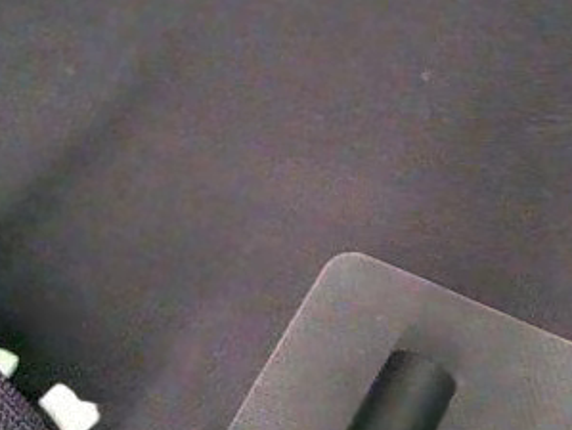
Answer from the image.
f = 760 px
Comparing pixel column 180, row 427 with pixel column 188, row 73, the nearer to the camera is pixel column 180, row 427.
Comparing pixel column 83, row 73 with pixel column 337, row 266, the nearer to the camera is pixel column 337, row 266.
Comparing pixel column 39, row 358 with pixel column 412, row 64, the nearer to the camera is pixel column 39, row 358.
